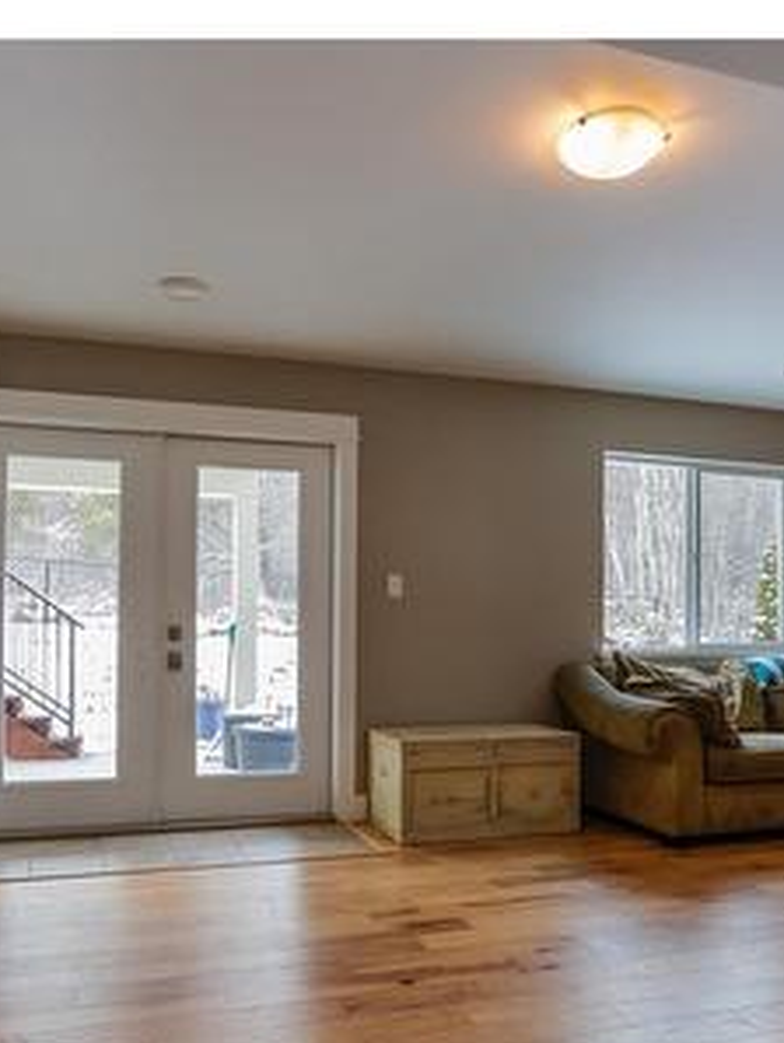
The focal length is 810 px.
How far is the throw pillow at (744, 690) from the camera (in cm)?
434.0
